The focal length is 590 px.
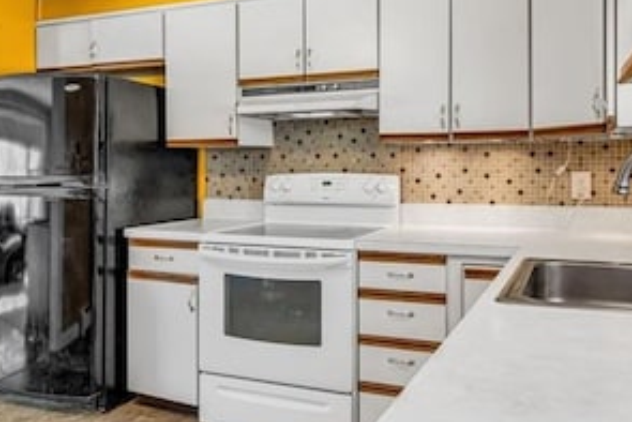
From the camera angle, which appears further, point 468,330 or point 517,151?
point 517,151

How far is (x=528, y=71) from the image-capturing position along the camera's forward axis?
2.44 m

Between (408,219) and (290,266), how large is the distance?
745 mm

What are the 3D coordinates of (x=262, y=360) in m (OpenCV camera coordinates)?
(-0.22, 0.65, 2.73)

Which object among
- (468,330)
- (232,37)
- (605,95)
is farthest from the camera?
(232,37)

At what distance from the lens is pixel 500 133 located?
2547mm

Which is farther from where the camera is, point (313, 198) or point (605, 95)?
point (313, 198)

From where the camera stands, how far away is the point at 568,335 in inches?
43.6

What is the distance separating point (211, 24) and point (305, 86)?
68cm

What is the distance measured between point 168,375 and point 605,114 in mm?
2326

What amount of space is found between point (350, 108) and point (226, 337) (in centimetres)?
121

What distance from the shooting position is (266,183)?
330cm

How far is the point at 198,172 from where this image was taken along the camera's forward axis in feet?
11.9

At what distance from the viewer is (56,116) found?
9.77 ft

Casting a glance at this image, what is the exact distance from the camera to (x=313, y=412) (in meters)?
2.64

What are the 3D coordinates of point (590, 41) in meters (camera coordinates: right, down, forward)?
(1.09, -0.67, 2.18)

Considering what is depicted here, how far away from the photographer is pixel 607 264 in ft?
5.98

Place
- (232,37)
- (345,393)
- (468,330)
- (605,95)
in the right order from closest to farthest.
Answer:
(468,330) → (605,95) → (345,393) → (232,37)

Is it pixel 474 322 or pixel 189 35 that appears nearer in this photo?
pixel 474 322

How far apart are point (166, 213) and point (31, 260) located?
2.25 feet

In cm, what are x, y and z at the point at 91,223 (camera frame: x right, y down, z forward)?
(-109, 4, 300)

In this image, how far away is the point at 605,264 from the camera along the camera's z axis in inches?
71.9

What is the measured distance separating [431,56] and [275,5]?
883 millimetres
